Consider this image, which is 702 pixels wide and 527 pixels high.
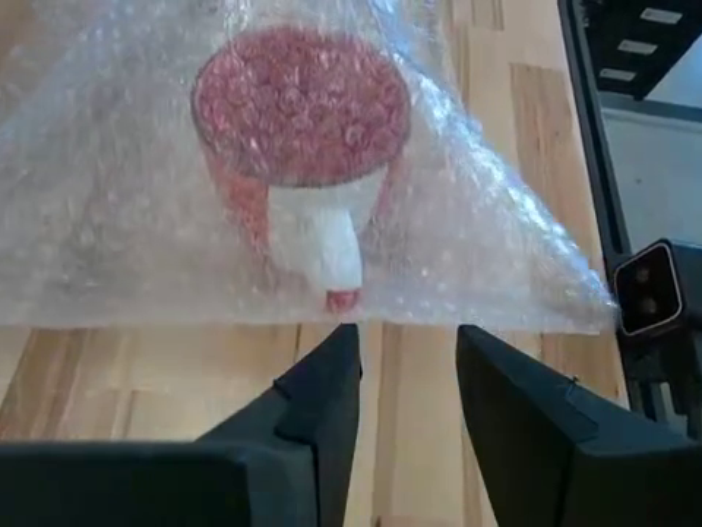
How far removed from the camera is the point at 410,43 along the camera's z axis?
0.366 meters

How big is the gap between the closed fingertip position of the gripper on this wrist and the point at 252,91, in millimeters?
143

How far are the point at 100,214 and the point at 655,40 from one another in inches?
24.78

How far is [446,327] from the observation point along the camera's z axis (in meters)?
0.268

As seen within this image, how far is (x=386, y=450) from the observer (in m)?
0.235

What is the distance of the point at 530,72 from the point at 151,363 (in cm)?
34.1

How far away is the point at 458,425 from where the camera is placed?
244 mm

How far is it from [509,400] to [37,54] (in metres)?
0.383

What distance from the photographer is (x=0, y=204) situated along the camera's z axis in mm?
272

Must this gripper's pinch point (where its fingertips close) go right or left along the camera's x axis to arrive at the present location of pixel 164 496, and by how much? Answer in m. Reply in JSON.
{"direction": "left", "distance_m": 0.028}

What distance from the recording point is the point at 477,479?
233 millimetres

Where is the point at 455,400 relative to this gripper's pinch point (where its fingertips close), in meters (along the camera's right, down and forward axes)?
(0.041, 0.053, 0.141)

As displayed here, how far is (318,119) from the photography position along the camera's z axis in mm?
201

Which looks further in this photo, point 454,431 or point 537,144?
point 537,144

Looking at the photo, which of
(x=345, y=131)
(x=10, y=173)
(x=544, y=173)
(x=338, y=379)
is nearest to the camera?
(x=338, y=379)

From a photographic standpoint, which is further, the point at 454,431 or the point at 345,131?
the point at 454,431

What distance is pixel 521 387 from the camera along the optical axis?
2.86 inches

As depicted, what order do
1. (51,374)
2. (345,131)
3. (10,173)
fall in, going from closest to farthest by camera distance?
(345,131), (51,374), (10,173)

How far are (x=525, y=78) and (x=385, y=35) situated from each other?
0.115 meters

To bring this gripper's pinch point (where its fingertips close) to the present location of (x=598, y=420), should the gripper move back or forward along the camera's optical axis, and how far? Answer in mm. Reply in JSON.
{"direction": "back", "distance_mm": 46}

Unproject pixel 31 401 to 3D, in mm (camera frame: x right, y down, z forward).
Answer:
(-153, 66, 230)

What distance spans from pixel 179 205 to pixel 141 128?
64 millimetres

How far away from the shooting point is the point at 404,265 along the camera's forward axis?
0.280m

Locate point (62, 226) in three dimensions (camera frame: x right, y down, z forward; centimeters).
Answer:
(-16.2, -2.1, 27.1)

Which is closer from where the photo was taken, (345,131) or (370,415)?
(345,131)

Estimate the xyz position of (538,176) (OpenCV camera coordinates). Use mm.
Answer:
(130, -60, 323)

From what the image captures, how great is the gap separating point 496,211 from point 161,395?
22.1cm
